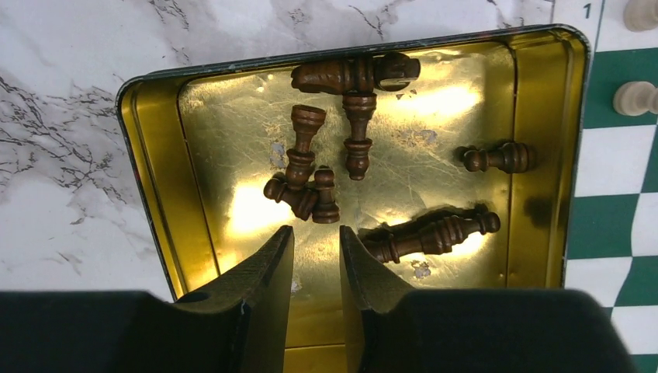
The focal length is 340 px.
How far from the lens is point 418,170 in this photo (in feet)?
0.59

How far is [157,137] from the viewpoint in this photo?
14.8cm

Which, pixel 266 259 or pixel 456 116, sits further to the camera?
pixel 456 116

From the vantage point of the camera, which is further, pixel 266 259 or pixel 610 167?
pixel 610 167

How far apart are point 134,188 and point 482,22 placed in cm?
20.3

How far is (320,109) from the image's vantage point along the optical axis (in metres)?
0.17

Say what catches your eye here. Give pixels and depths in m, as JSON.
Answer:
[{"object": "gold tin", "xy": [147, 194], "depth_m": 0.134}]

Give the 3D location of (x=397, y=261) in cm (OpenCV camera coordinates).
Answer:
(3.5, 3.8, 18.1)

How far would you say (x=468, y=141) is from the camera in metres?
0.17

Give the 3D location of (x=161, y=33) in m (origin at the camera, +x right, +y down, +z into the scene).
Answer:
(-0.084, -0.077, 0.164)

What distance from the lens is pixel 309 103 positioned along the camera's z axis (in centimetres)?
17.0

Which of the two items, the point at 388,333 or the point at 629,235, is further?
the point at 629,235

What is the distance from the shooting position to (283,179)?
18.3 cm

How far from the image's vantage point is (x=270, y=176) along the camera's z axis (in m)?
0.18

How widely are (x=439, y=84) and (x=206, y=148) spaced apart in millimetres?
124

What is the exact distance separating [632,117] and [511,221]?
7.7 centimetres

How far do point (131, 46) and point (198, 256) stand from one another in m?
0.11

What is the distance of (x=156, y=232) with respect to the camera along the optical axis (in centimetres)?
13.7
